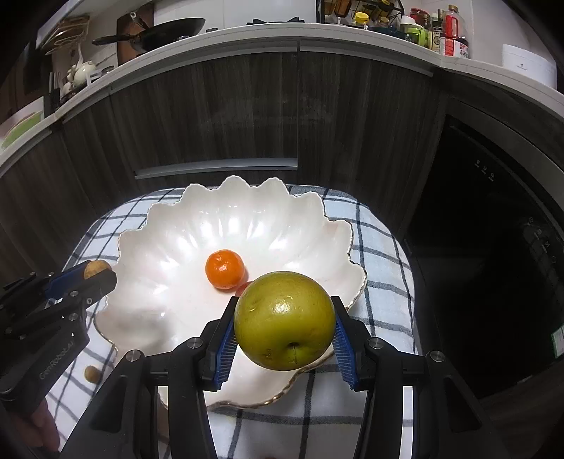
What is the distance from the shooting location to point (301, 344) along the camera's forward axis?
0.267 feet

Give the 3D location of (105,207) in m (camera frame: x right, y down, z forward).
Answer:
(-0.823, -0.165, 0.742)

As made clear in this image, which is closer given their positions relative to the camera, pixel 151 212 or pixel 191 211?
pixel 151 212

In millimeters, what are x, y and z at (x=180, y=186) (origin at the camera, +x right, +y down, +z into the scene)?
(-358, -194, 668)

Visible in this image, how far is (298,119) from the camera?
1.647 ft

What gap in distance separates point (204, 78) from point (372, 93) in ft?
1.416

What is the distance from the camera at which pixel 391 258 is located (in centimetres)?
27.2

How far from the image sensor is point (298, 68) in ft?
1.305

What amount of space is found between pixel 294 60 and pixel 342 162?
12.66 inches

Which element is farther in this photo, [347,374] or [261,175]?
[261,175]

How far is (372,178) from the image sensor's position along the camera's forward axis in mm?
612

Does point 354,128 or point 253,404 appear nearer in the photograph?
point 253,404

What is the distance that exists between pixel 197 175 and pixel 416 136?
678mm

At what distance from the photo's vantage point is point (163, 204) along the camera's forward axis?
0.271m

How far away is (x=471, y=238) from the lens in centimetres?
35.9

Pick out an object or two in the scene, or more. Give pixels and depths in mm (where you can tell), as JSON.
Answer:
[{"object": "green apple", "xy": [284, 320], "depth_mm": 79}, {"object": "white scalloped bowl", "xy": [169, 240], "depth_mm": 275}, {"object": "orange mandarin", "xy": [225, 268], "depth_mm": 226}, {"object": "black appliance", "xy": [494, 247]}, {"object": "checked cloth", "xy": [381, 254], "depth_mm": 274}, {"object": "small brown speckled fruit", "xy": [94, 268]}]

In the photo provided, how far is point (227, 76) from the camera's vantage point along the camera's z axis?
417mm

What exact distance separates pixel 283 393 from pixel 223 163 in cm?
62.0
